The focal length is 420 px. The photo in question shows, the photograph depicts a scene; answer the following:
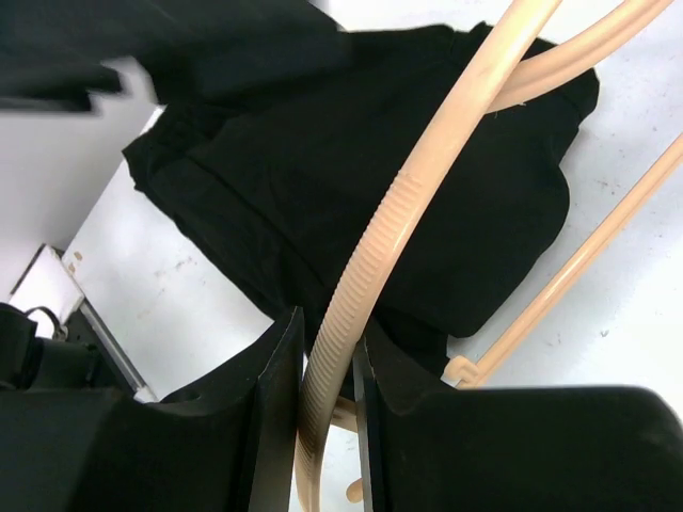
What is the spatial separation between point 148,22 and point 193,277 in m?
0.382

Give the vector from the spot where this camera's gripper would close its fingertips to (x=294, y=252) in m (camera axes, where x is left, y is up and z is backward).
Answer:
(0.030, 0.024, -0.155)

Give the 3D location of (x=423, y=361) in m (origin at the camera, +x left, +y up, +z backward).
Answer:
(-0.049, -0.063, -0.261)

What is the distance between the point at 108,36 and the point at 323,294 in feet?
0.700

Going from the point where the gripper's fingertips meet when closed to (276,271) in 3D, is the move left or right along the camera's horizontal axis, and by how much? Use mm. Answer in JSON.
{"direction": "left", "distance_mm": 43}

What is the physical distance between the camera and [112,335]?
0.487 m

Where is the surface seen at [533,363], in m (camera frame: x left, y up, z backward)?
(-0.111, -0.061, -0.246)

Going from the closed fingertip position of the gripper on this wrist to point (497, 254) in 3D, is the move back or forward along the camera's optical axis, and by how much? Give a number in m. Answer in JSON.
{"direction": "forward", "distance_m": 0.104}

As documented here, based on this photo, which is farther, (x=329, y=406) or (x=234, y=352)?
(x=234, y=352)

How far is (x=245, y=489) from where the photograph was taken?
0.070m

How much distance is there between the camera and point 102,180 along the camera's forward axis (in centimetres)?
69.9

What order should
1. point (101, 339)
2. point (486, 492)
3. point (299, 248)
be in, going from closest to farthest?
point (486, 492) → point (299, 248) → point (101, 339)

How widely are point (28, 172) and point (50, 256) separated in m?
0.129

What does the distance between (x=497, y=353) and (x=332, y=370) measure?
6.56 inches

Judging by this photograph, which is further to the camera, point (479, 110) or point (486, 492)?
point (479, 110)

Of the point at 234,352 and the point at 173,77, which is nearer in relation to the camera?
the point at 173,77

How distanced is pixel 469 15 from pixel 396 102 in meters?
0.150

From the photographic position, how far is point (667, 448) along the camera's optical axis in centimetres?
3.0

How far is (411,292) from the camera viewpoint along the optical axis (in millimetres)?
265

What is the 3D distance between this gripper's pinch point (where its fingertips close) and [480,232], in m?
0.142

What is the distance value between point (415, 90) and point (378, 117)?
3.1cm

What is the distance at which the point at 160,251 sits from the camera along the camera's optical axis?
1.622ft

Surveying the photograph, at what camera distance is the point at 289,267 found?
0.304 metres

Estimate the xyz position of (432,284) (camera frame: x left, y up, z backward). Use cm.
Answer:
(-5.5, -1.6, -26.3)

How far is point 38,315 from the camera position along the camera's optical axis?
58.9 cm

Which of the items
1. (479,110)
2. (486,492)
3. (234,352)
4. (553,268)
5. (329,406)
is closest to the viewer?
(486,492)

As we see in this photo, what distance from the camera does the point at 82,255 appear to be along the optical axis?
23.47 inches
